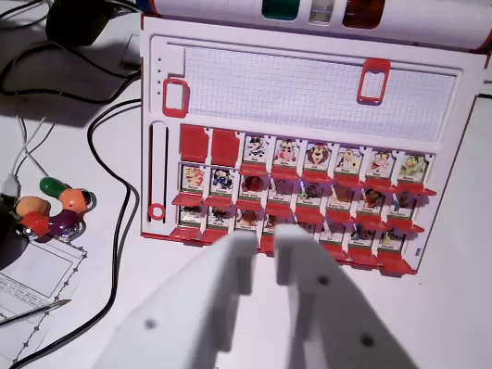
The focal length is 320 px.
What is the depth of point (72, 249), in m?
0.359
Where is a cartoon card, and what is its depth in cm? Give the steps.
Location: (381, 165)
Endpoints: (378, 177), (384, 151)
Size in the image = √((384 − 378)² + (177 − 151)²) = 27 px
Actual size ≈ 2.6 cm
Distance from the camera = focal length × actual size ÷ size in the image = 320 × 2.6 ÷ 27 = 30.8 cm
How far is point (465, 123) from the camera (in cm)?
29.6
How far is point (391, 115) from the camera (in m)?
0.299
